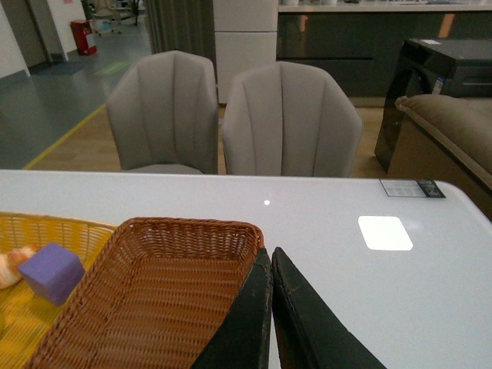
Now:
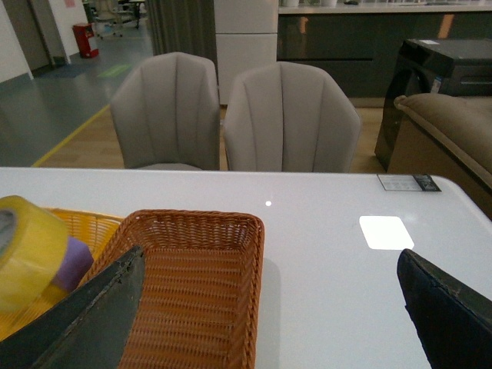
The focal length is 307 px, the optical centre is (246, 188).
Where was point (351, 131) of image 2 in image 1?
[352, 133]
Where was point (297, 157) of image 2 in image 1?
[296, 159]
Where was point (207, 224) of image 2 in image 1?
[203, 233]
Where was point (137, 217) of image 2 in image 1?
[131, 226]
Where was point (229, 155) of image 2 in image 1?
[227, 157]
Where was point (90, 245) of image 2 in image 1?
[81, 254]
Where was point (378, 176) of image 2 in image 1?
[381, 181]
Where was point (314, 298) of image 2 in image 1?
hidden
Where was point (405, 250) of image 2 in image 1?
on the gripper
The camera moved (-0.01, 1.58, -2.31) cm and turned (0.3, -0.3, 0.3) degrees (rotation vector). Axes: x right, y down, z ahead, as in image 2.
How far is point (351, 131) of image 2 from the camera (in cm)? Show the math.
In image 1: (352, 133)
Lens distortion: small
Corrected for the turn = (352, 133) rotated by (-0.3, 0.3, -0.3) degrees = (353, 134)
Disparity in y = 134 − 131 = 3 px, too small to triangulate
Depth by eye ≈ 101.7 cm
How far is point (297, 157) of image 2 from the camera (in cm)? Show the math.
In image 1: (296, 159)
Lens distortion: small
Corrected for the turn = (296, 159) rotated by (-0.3, 0.3, -0.3) degrees = (297, 160)
Disparity in y = 160 − 157 = 3 px, too small to triangulate
Depth by eye ≈ 111.2 cm
